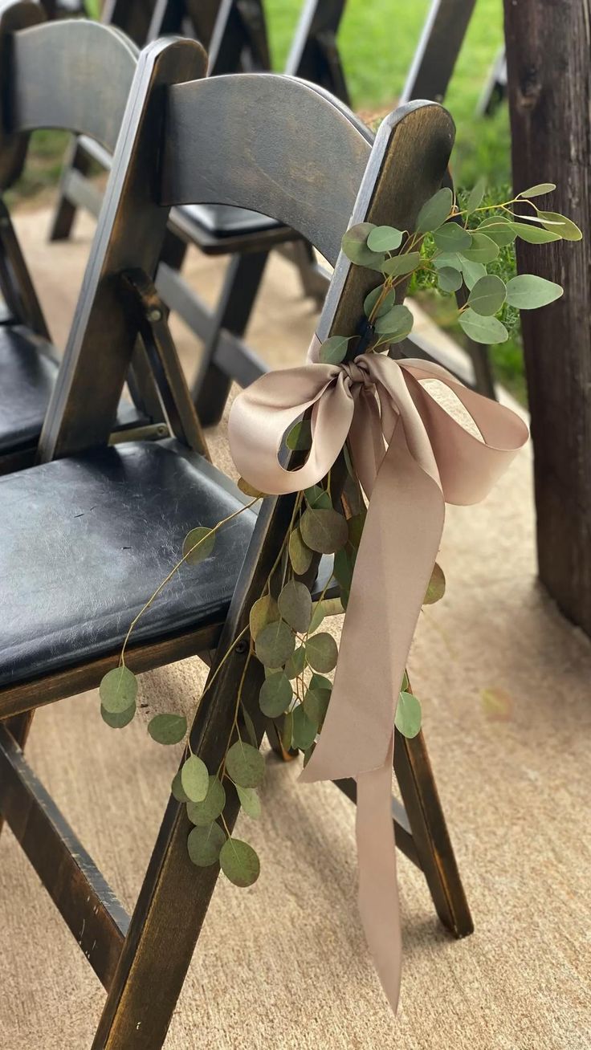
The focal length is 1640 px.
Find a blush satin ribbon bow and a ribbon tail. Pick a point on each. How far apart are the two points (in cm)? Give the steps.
Blush satin ribbon bow: at (386, 563), depth ≈ 126.0 cm
Ribbon tail: at (379, 877), depth ≈ 138.6 cm
Offset across the image ≈ 26.8 cm
Depth offset = 138.6 − 126.0 = 12.6 cm
Total distance = √(offset across the image² + depth offset²) = √(26.8² + 12.6²) = 29.6 cm
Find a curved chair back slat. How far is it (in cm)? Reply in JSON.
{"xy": [265, 152], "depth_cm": 137.7}
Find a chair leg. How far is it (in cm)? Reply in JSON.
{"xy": [431, 834], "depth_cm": 154.6}
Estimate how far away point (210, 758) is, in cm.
135.9
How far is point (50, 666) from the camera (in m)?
1.301
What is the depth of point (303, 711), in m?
1.330
